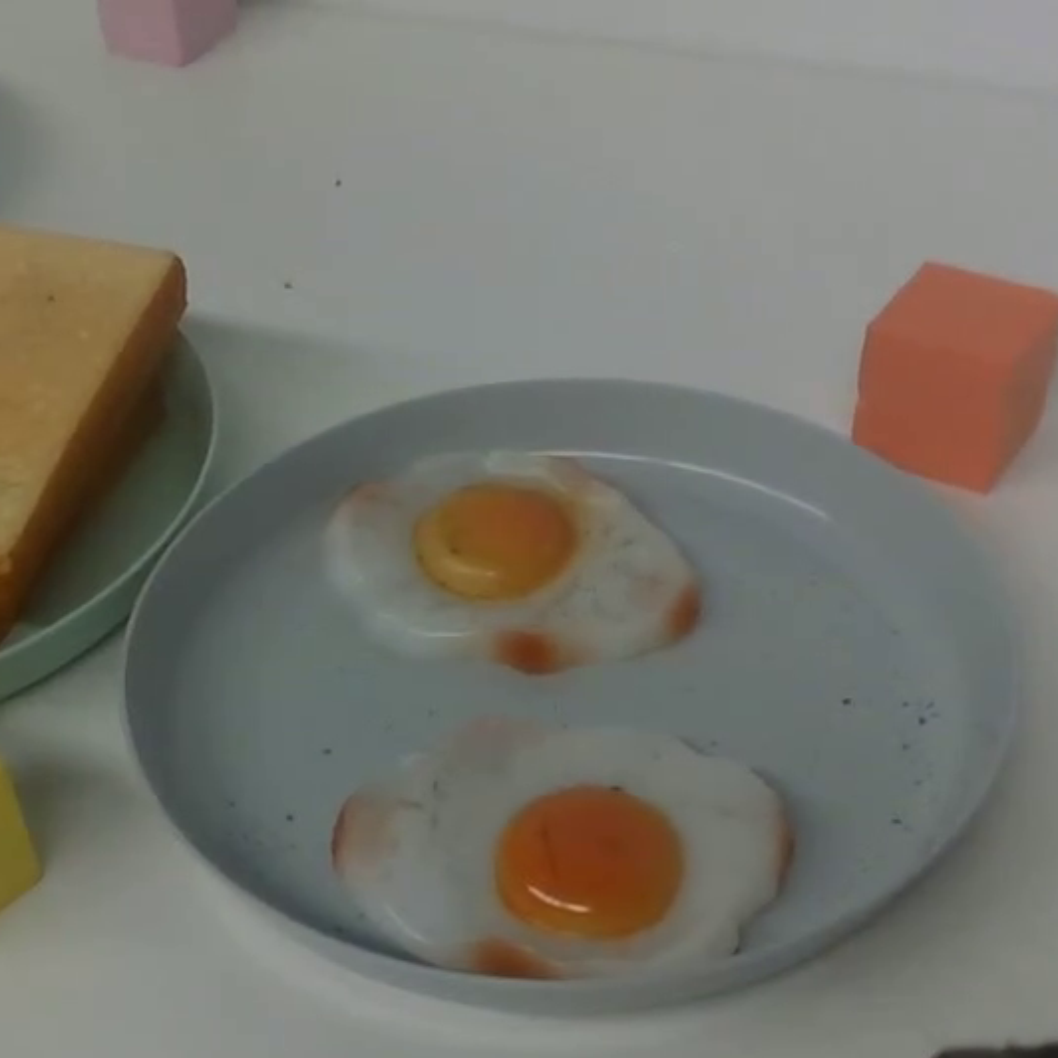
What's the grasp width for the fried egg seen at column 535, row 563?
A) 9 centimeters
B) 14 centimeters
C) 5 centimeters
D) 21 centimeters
A

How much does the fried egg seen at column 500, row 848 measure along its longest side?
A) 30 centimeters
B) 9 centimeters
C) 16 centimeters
B

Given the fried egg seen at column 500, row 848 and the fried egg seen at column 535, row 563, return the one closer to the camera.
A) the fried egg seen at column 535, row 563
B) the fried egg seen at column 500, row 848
B

